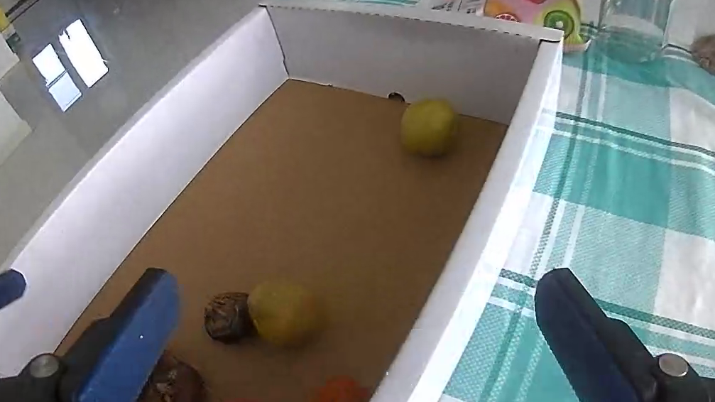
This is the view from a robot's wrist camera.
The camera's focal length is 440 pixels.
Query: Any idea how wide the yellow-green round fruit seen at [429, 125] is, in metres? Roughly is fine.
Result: 0.05 m or so.
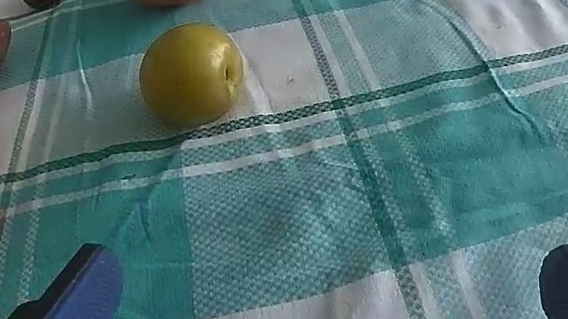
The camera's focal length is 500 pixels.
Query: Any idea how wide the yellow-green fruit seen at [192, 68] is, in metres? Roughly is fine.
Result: 0.05 m or so.
